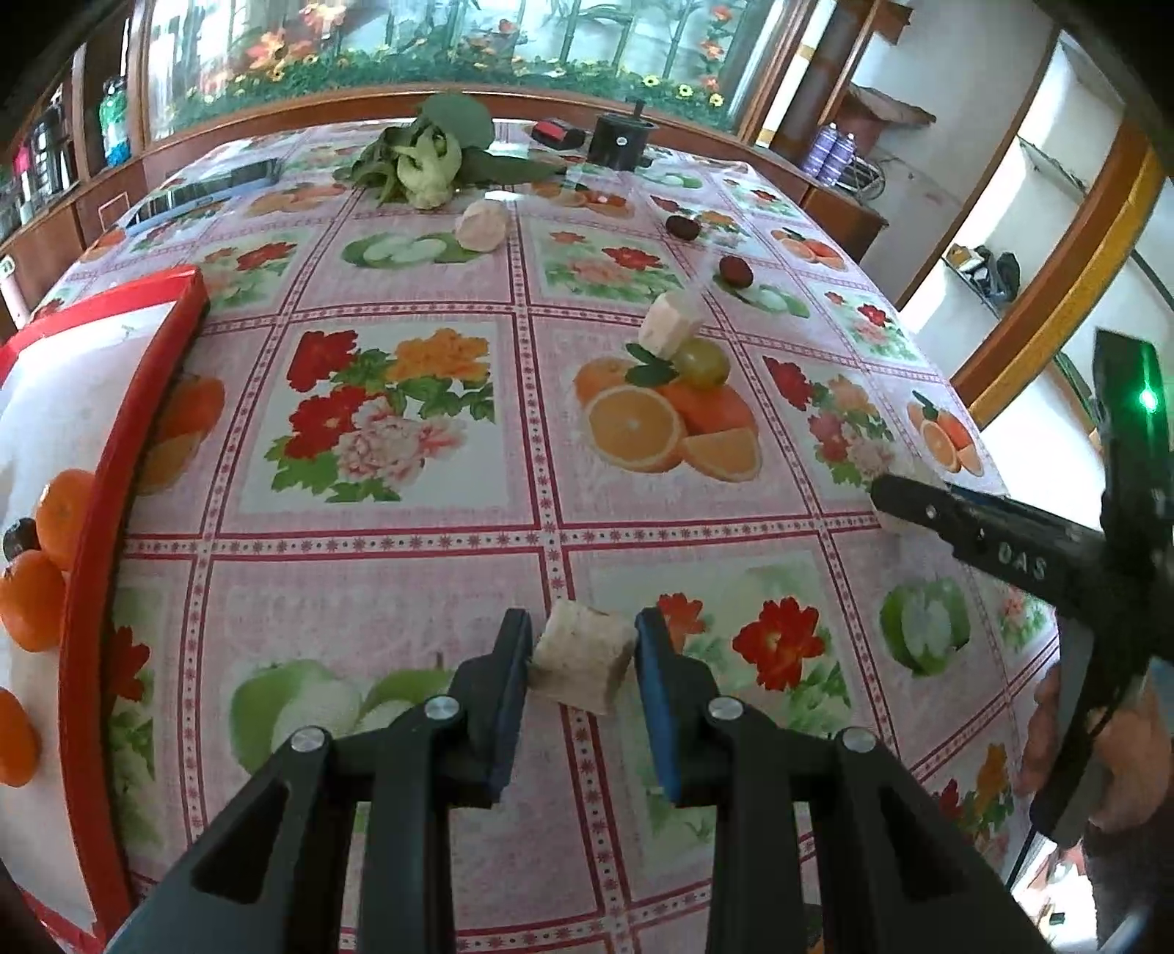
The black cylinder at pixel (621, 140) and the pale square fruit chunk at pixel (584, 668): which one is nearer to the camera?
pale square fruit chunk
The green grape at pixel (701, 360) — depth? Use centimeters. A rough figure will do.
20
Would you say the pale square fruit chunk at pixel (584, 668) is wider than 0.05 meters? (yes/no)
No
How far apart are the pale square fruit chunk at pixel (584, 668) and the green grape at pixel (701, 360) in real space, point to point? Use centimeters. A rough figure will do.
15
